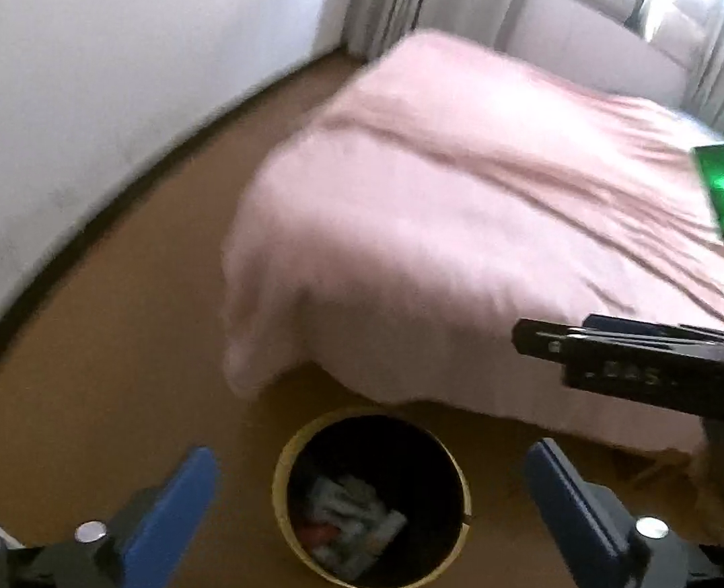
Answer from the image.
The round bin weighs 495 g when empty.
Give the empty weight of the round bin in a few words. 495 g
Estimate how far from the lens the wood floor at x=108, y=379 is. 729mm
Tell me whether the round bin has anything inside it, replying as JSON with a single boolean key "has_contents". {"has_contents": true}
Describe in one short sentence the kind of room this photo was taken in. It was taken in a bedroom.
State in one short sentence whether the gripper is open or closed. The gripper is open.
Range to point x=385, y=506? 651mm
